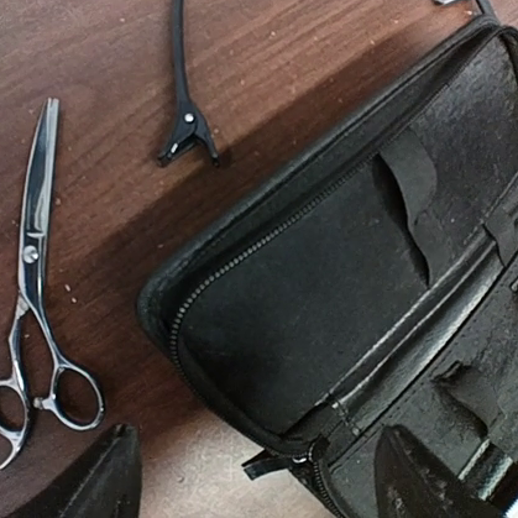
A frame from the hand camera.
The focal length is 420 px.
If the camera pans right, does the plain scissors leave the frame later or earlier than whatever is at the centre right now?
Answer:
earlier
Does the right half of the photo contain less or more of the zip case seen at (343,283) than the left half?
Answer:
more
Which gripper side, left or right, should face away from the plain scissors for a sideways push, as the camera sees it?
Answer:
right
